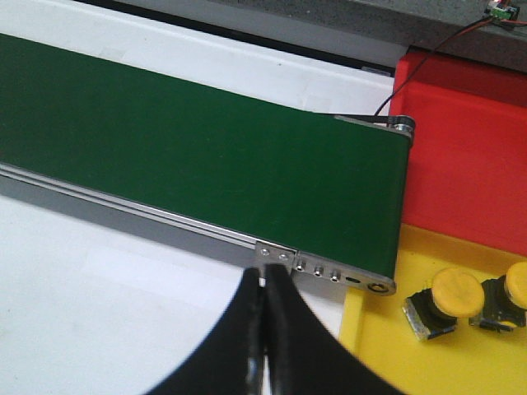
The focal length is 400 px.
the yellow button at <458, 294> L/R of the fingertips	right
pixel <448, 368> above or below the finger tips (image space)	below
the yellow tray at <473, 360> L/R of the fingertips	right
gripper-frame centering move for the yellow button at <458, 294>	right: 14.2cm, down: 10.9cm
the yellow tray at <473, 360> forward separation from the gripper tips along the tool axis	17.8cm
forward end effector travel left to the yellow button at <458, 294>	15.9cm
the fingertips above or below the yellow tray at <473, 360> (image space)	above
